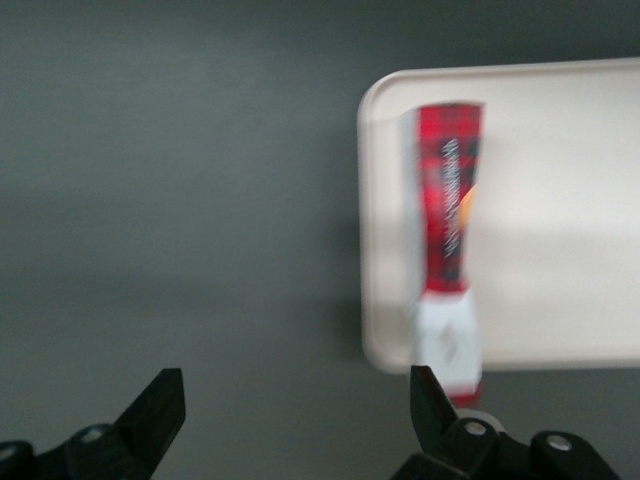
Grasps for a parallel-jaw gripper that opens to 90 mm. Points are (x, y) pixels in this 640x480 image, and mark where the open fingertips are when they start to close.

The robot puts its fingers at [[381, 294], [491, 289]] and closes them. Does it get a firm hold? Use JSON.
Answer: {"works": true}

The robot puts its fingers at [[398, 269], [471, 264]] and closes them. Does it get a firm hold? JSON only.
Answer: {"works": true}

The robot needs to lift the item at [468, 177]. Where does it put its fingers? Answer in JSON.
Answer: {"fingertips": [[398, 262], [469, 258]]}

